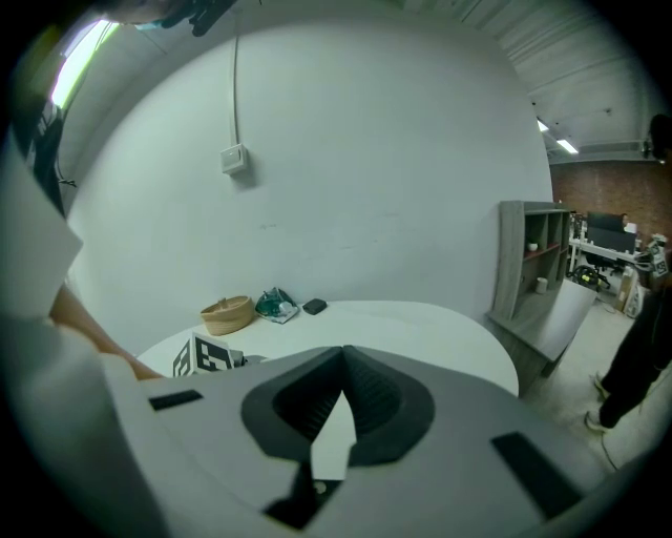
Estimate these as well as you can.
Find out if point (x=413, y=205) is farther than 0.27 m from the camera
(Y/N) Y.
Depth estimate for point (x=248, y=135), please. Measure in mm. About 446 mm.
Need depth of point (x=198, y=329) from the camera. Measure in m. About 0.560 m.
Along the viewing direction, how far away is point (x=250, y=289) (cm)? About 60.5 cm.
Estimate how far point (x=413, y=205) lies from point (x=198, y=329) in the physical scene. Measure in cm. About 106.9 cm.
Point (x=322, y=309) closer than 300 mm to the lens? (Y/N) N.
